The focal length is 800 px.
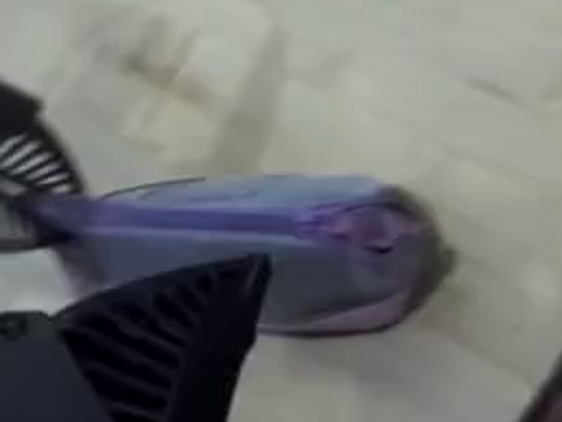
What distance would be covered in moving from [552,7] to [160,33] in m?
0.27

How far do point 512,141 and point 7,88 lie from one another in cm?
25.9

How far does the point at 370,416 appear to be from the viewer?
418mm

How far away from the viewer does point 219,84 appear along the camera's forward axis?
541 mm

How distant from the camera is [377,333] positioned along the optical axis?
430 mm

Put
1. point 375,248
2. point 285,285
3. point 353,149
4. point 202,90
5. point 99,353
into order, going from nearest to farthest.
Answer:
point 99,353, point 375,248, point 285,285, point 353,149, point 202,90

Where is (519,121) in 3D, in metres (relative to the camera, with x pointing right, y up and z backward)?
(0.132, 0.050, -0.430)

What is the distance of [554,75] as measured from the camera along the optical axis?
429 mm

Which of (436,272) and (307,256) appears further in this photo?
(436,272)

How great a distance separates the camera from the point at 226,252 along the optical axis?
386 mm

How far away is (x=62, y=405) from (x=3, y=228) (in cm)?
31.2

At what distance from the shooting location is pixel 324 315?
16.34 inches

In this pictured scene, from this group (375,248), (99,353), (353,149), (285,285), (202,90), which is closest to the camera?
(99,353)

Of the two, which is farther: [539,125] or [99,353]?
[539,125]

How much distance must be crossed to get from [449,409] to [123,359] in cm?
28.4

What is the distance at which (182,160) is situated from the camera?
1.750 ft

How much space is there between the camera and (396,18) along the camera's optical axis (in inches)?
19.34

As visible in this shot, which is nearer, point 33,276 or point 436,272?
point 436,272

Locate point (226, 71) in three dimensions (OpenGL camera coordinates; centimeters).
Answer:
(-3.4, 9.2, -54.2)

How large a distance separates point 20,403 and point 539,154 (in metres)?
0.34

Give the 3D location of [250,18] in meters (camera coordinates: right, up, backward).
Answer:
(-0.019, 0.129, -0.547)

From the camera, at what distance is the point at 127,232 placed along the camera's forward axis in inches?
15.87

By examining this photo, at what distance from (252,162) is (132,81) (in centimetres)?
12.4
